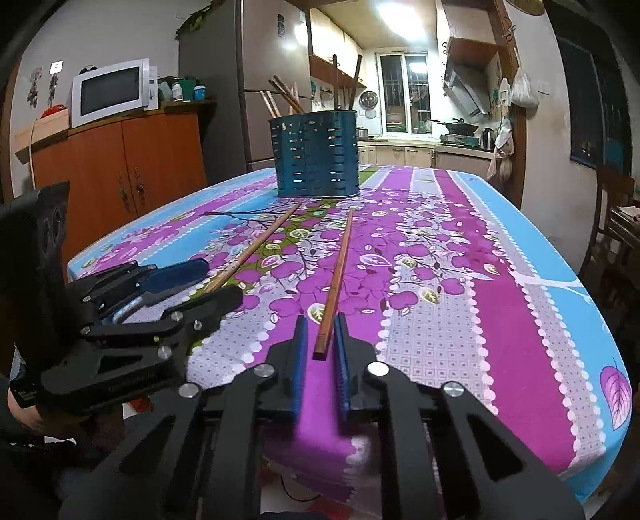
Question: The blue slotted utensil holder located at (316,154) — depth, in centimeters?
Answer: 35.0 cm

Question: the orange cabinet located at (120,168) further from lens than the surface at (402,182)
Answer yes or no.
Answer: Yes

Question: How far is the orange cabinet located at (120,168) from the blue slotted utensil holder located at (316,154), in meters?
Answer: 0.858 m

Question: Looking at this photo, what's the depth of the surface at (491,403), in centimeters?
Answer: 7.7 cm

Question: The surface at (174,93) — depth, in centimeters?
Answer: 74.1 cm

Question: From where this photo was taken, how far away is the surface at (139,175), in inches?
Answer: 29.3 in

